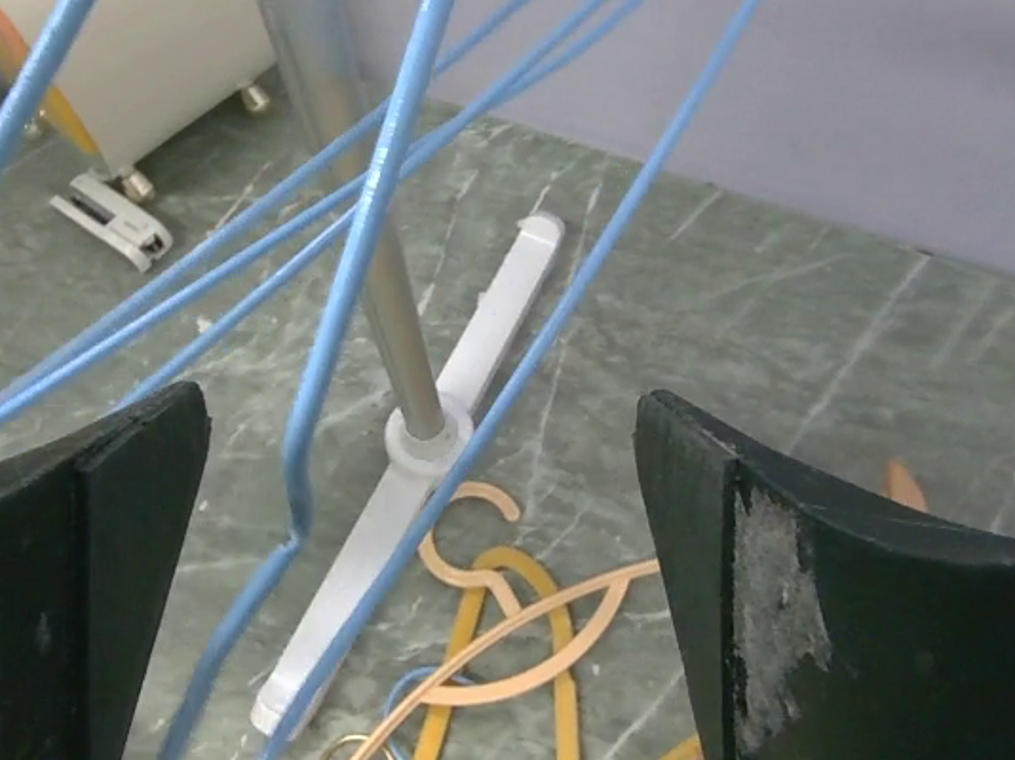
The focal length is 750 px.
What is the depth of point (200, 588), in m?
0.461
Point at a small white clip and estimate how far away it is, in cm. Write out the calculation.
Location: (113, 221)
Edge pixels: (100, 238), (128, 199)
Span in pixels = sqrt((128 - 100)^2 + (238 - 199)^2) = 48 px
Physical span ≈ 3.7 cm
Distance from the camera = focal length * physical span / span in pixels = 750 * 3.7 / 48 = 57.8 cm
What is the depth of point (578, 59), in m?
0.548
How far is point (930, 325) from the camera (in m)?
0.507
